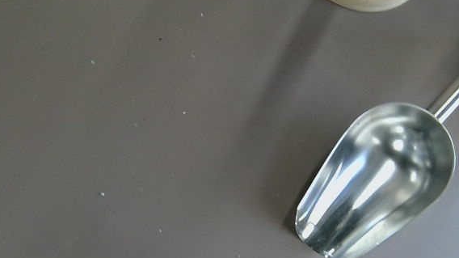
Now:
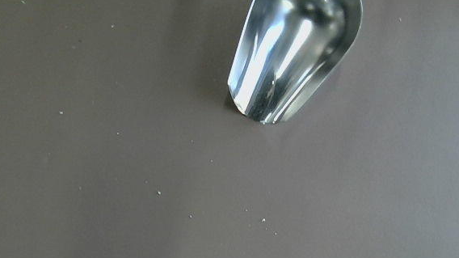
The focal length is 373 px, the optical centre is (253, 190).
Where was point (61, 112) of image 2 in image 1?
[102, 193]
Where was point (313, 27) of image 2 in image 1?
[397, 169]
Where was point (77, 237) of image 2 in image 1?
out of view
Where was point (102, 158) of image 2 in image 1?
[135, 255]
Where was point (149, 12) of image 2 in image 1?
[226, 107]
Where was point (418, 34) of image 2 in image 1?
out of view
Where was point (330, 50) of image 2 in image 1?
[412, 200]
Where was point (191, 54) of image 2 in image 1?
[260, 161]
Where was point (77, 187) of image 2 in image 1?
out of view
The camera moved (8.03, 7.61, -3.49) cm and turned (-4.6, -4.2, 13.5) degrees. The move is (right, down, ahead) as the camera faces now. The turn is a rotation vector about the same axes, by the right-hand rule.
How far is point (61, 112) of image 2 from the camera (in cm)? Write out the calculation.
Match in image 1: (102, 193)
Lens distortion: small
Without the rotation = (102, 193) rotated by (4.6, 4.2, -13.5) degrees = (134, 195)
Shift in y = 195 − 112 = 83 px
Pixels from centre = 195 − 190 = 5 px
Depth = (focal length × move down − pixels from centre × move ahead) / shift = (373 × 7.61 − 5 × (-3.49)) / 83 = (2838.53 − (-17.45)) / 83 = 2855.98 / 83 = 34.4 cm
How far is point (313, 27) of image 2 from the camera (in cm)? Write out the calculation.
Match in image 1: (397, 169)
Lens distortion: small
Without the rotation = (397, 169) rotated by (4.6, 4.2, -13.5) degrees = (418, 100)
Shift in x = 418 − 313 = 105 px
Pixels from centre = 418 − 253 = 165 px
Depth = (focal length × move right − pixels from centre × move ahead) / shift = (373 × 8.03 − 165 × (-3.49)) / 105 = (2995.19 − (-575.85)) / 105 = 3571.04 / 105 = 34.0 cm
